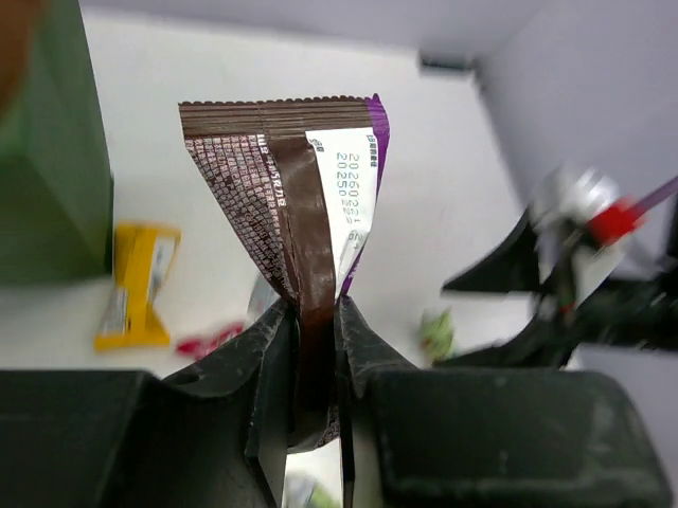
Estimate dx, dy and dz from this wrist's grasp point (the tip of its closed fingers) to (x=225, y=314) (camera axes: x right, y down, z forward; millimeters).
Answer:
(-109, 45, 299)

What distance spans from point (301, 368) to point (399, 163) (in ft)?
1.724

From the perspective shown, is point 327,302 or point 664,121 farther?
point 664,121

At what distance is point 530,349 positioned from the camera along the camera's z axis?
0.908ft

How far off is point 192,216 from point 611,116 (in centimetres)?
59.4

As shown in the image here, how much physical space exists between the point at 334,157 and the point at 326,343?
0.057m

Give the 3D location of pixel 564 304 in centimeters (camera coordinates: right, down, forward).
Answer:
(15.2, 3.0, 26.9)

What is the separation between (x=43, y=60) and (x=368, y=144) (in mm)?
184

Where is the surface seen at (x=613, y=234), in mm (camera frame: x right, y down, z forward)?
(164, -14, 239)

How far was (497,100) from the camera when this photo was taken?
2.480ft

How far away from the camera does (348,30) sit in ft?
2.053

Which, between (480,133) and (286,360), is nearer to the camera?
(286,360)

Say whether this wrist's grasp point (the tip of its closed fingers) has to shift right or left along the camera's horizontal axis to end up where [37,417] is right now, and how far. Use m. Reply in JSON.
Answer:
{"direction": "left", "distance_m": 0.017}

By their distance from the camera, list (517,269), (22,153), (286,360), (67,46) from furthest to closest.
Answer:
(517,269)
(67,46)
(22,153)
(286,360)

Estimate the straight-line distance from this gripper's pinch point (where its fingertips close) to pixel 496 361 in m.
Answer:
0.205

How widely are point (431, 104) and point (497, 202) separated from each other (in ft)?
0.625

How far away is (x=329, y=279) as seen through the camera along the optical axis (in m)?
0.125

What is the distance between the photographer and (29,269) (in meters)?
0.337

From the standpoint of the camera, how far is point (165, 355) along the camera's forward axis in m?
0.414

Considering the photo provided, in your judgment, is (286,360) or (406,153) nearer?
(286,360)

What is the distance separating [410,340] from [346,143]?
43.3 cm

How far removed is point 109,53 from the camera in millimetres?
483

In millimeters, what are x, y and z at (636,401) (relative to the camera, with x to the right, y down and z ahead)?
(449, 212, 605)

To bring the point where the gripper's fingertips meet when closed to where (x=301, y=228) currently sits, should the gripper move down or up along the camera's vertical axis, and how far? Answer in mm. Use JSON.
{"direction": "up", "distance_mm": 26}

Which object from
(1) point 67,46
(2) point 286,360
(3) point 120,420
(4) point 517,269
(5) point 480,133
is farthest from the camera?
(5) point 480,133

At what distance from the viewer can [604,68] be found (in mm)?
591

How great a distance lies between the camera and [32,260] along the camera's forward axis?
314 mm
